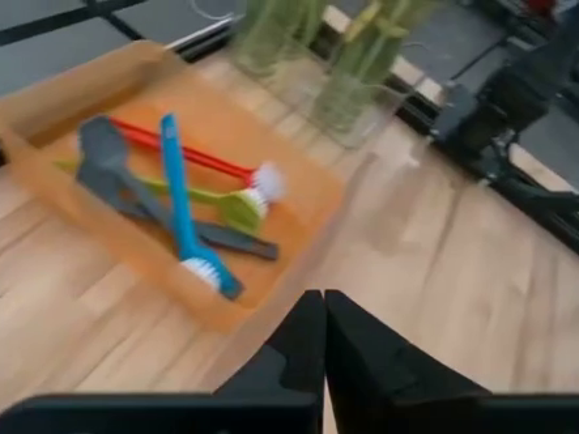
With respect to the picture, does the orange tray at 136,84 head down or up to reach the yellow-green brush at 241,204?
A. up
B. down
B. down
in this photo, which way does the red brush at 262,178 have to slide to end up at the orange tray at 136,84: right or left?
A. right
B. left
B. left
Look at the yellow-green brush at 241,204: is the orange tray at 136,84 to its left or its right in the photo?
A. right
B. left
B. left
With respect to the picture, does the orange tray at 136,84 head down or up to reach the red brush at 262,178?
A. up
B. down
B. down
